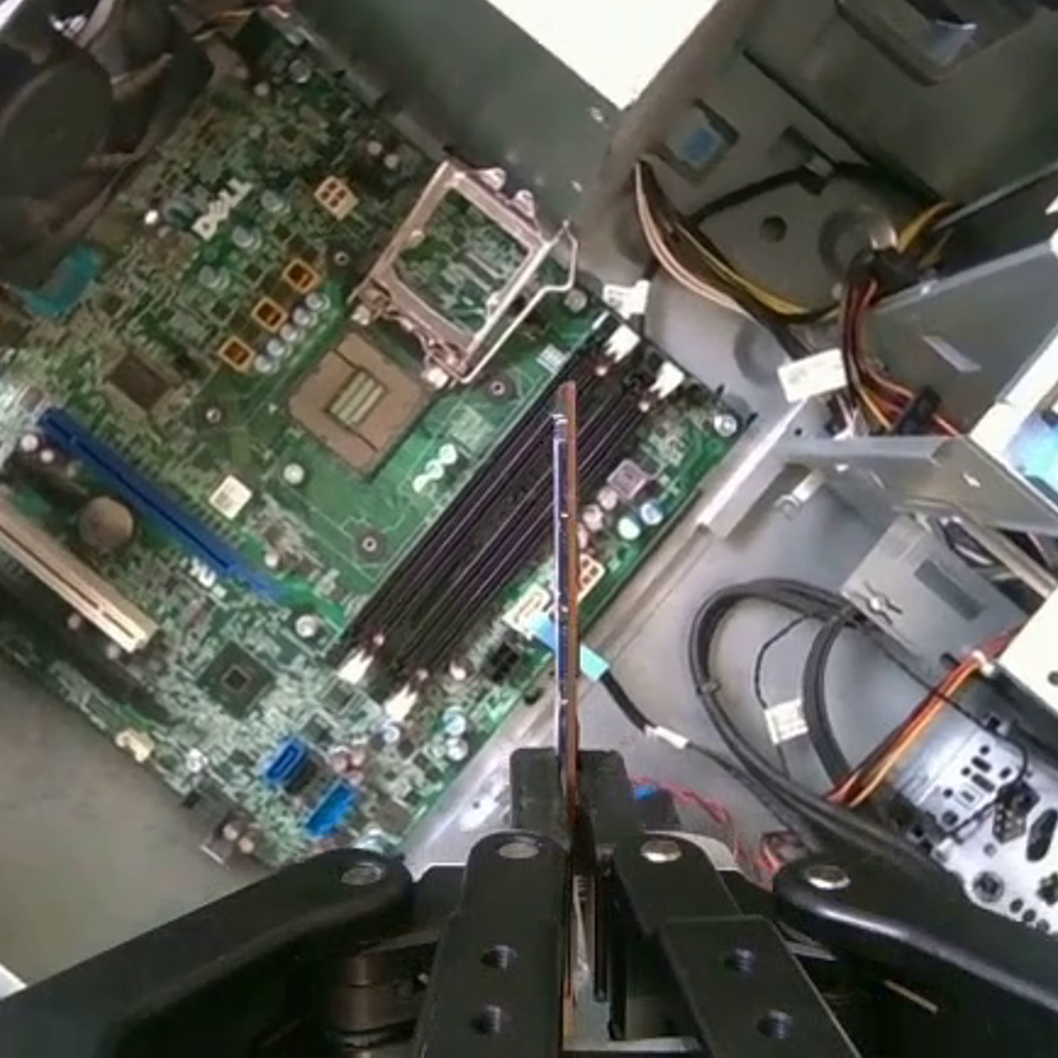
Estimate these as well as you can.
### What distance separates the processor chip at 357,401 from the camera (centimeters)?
The camera is separated from the processor chip at 357,401 by 35.5cm.

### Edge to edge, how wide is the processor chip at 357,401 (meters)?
The estimated width of the processor chip at 357,401 is 0.039m.

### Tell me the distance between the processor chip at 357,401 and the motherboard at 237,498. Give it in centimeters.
Taking depth into account, the processor chip at 357,401 and the motherboard at 237,498 are 5.8cm apart.

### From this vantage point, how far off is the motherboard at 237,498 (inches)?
The motherboard at 237,498 is at a depth of 14.1in.

